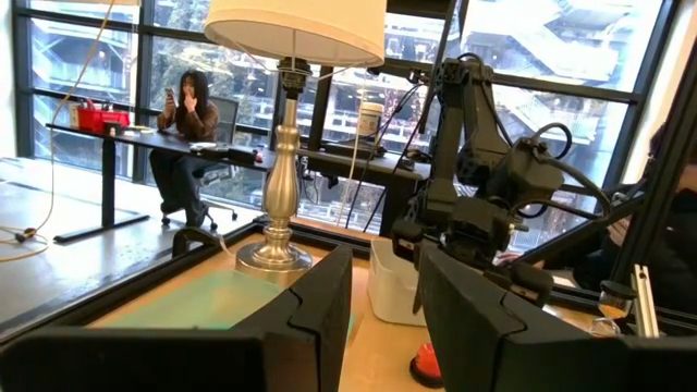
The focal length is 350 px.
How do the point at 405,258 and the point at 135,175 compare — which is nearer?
the point at 405,258

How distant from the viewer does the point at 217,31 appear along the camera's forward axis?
459 mm

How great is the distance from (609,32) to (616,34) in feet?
0.202

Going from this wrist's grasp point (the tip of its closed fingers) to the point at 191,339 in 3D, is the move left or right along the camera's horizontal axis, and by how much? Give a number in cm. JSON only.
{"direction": "left", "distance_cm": 2.6}

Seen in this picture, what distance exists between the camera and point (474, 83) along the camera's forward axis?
1.832ft

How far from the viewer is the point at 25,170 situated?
345.3cm

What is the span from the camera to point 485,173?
18.29 inches

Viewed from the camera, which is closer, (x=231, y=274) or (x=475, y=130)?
(x=231, y=274)

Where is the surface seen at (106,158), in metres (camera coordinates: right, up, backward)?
(-1.776, 0.296, -2.527)

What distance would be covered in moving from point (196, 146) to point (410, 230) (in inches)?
80.82

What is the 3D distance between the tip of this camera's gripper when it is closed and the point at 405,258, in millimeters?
360

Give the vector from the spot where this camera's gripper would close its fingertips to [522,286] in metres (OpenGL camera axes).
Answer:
(0.171, -0.074, -0.263)

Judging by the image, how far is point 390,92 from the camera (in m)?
2.927

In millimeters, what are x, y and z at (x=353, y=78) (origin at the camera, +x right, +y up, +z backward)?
(14, 1037, -3033)

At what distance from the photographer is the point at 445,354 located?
8.2 centimetres

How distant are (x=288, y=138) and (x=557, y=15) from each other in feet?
10.995

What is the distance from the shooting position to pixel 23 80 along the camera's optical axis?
3538 millimetres

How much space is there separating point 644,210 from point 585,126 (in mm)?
2979

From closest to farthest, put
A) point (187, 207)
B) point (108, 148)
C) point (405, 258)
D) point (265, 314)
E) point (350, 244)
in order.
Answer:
point (265, 314) → point (405, 258) → point (350, 244) → point (108, 148) → point (187, 207)

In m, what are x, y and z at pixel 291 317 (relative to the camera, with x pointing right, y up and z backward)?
(-0.011, -0.021, -0.062)

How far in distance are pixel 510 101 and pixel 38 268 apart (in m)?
3.642

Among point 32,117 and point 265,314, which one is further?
point 32,117

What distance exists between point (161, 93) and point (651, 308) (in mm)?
3946

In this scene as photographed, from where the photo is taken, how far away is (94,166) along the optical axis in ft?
11.616

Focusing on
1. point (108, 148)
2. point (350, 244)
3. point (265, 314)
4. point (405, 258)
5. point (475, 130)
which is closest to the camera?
point (265, 314)

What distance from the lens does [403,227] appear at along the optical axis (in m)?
0.443

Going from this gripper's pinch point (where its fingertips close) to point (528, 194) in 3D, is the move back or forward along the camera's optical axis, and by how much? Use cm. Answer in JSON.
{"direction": "forward", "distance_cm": 27.9}
